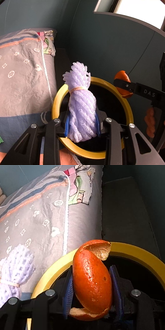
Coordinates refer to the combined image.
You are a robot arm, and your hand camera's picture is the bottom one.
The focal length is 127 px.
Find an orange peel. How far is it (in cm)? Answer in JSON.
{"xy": [92, 279], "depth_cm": 9.0}
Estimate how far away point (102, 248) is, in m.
0.119
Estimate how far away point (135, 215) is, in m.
1.019
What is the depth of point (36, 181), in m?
1.371
